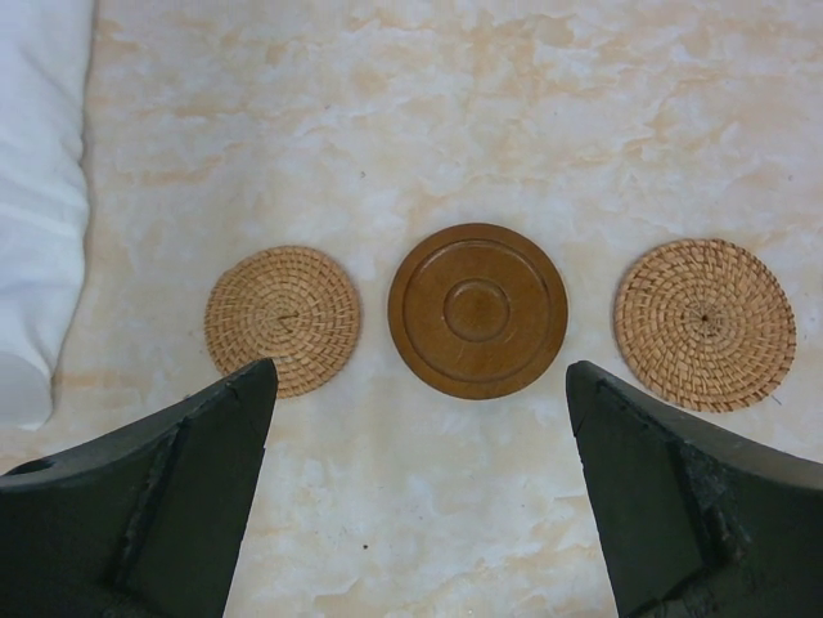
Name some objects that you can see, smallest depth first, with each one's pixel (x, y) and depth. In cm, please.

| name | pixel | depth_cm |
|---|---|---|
| round woven coaster | [705, 325] | 30.1 |
| brown wooden plate | [476, 310] | 30.9 |
| round woven coaster | [296, 308] | 31.6 |
| white pillow | [45, 45] | 34.3 |

